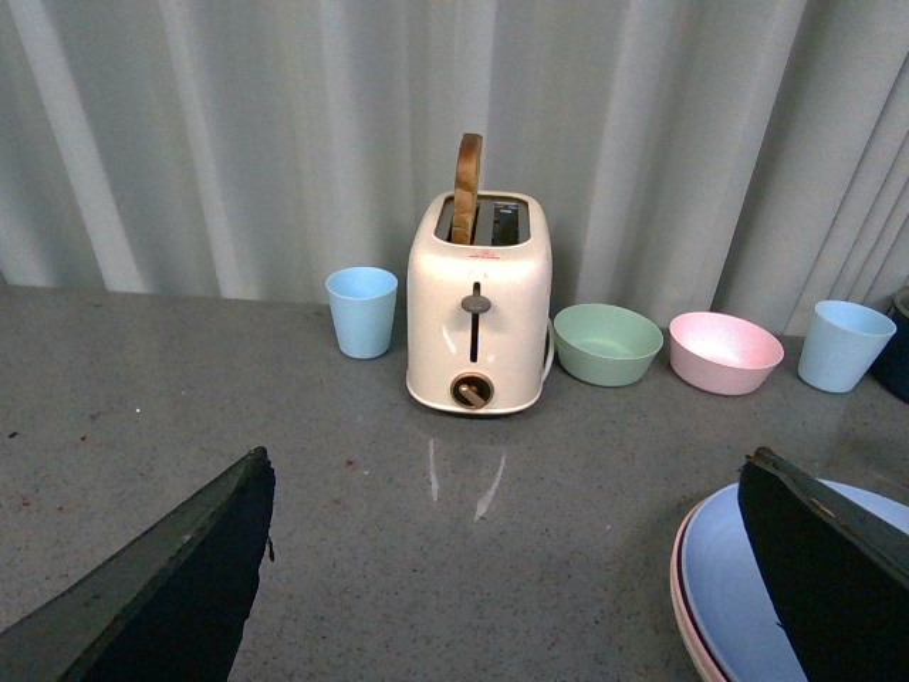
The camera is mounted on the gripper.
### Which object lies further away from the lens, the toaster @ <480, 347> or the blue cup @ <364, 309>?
blue cup

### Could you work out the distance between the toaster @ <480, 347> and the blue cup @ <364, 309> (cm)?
16.7

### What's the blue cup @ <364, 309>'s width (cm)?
6.7

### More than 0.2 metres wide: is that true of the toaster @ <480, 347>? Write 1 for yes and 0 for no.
0

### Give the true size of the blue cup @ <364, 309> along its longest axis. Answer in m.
0.109

